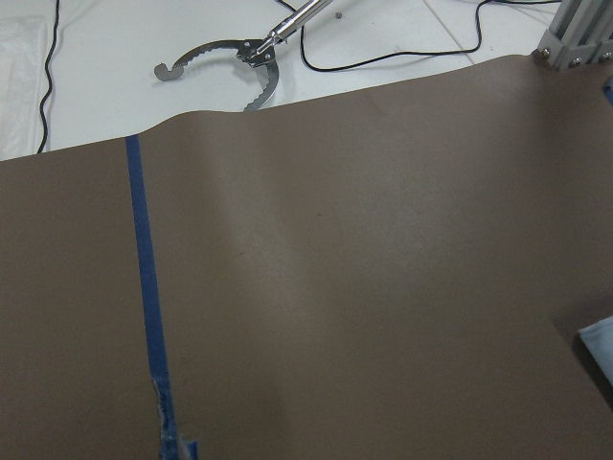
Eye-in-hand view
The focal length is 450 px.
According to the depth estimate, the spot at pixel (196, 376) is 25.4 cm from the camera.
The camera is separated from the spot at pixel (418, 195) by 32.5 cm.
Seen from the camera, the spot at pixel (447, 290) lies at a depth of 28.4 cm.
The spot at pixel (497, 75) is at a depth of 39.5 cm.
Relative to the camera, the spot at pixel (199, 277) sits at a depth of 28.8 cm.
